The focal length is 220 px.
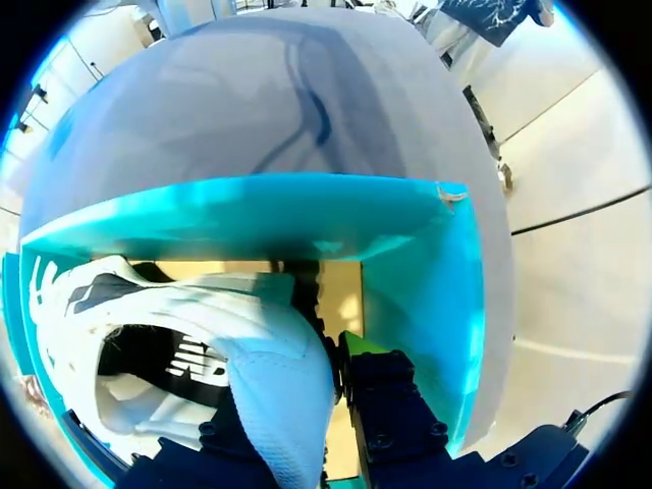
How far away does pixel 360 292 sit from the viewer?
0.188 m

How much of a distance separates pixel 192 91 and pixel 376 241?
0.346 meters

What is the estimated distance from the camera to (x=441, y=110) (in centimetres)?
24.2

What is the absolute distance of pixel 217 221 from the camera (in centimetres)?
7.3

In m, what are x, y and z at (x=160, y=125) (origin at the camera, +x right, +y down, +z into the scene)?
(-0.234, -0.177, 0.202)

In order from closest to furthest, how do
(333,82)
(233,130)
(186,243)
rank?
1. (186,243)
2. (233,130)
3. (333,82)

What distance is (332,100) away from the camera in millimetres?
225

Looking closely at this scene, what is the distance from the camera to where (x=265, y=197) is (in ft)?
0.186

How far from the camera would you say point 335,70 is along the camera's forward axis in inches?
9.28

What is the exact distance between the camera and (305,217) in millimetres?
75

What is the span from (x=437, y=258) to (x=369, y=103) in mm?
248

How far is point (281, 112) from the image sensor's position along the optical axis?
216 mm

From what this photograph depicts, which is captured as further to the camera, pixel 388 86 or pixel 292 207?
pixel 388 86

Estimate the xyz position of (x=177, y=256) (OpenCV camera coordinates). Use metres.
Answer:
(-0.121, 0.005, 0.149)

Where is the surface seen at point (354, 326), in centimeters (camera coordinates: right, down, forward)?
(2.7, 6.9, 18.4)

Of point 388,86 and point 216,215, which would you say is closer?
point 216,215

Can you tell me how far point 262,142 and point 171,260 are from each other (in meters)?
0.156

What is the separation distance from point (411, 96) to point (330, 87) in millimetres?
121

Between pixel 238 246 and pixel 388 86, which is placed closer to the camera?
pixel 238 246

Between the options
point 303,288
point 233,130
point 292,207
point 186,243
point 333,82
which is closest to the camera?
point 292,207

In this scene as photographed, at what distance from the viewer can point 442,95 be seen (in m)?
0.250

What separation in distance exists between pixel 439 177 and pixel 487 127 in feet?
5.507

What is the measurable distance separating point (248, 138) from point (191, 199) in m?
0.194
